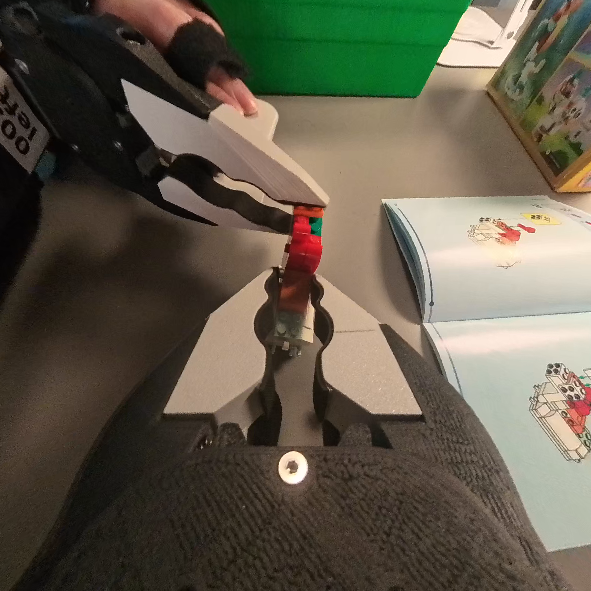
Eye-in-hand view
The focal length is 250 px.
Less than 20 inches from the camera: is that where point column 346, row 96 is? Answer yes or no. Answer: Yes.
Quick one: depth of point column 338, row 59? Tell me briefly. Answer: It's 11.0 inches away.
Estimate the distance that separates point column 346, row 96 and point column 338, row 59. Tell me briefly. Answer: ~1.7 inches
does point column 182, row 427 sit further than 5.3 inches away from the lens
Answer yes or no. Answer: No.
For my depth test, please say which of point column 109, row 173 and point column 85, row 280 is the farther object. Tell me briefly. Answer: Point column 85, row 280, by depth.
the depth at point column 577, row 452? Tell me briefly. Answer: Somewhere near 5.8 inches.
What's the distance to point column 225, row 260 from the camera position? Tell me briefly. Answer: Approximately 7.8 inches.
